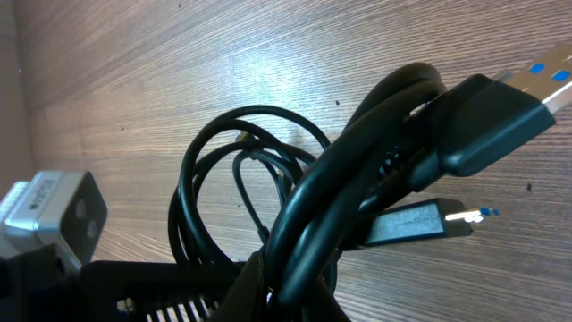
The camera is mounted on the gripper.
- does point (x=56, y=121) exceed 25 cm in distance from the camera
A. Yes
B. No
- A. Yes
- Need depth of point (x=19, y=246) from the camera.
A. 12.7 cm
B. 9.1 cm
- A. 12.7 cm
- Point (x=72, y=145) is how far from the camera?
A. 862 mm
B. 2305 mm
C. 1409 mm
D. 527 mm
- D. 527 mm
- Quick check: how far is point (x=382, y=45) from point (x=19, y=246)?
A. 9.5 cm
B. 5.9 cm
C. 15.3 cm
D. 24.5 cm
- D. 24.5 cm
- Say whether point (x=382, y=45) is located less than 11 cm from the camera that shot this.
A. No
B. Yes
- A. No
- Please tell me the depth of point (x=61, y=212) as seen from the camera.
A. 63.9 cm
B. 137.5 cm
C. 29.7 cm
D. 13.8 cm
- D. 13.8 cm
